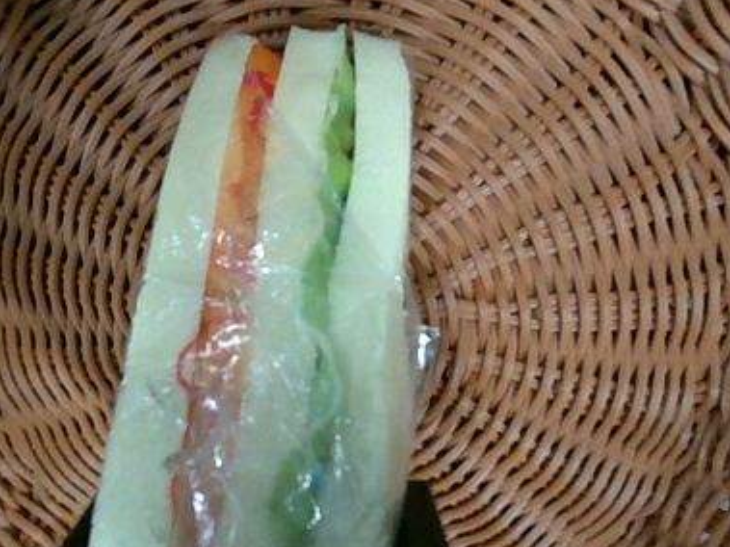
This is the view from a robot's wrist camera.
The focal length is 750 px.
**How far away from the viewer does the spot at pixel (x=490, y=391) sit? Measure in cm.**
20.4 cm

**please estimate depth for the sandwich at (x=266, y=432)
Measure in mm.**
133 mm

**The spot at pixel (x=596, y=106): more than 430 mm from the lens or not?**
nope

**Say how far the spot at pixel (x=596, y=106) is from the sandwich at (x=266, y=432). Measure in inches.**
4.5 in

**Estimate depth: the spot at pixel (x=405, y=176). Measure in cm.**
15.7 cm

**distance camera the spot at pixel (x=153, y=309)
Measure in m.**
0.140 m

